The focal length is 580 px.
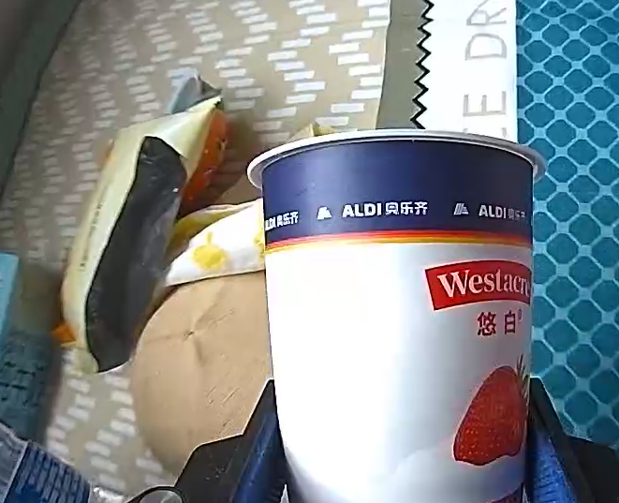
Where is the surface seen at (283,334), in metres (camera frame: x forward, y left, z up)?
(0.101, 0.005, -0.015)

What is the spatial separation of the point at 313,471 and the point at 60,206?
0.951 feet

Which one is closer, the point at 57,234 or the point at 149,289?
the point at 149,289

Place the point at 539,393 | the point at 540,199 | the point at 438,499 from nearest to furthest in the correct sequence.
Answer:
the point at 438,499 → the point at 539,393 → the point at 540,199

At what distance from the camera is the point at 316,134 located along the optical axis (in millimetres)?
249

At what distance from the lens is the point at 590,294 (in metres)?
0.187

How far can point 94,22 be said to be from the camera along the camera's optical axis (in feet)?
1.269

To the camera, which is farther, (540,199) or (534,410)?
(540,199)

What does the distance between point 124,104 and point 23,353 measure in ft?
0.515

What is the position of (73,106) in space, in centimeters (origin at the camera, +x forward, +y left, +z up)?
(36.0, 16.3, 9.6)

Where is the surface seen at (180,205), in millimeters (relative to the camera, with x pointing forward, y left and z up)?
(228, 52, 18)

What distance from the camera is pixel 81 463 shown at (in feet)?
0.865

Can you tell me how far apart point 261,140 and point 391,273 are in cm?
19.9

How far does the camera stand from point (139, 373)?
0.696 feet

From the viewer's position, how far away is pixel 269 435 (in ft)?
0.337

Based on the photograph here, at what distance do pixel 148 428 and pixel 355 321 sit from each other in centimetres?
14.3

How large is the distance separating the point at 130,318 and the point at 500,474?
18.2 cm

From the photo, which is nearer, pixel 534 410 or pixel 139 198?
pixel 534 410

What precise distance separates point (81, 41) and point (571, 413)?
39.6 cm

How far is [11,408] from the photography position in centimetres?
27.1

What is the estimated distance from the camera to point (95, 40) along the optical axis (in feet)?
1.234

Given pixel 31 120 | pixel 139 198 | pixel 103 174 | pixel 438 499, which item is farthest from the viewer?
pixel 31 120

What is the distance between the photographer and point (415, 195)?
0.087 meters
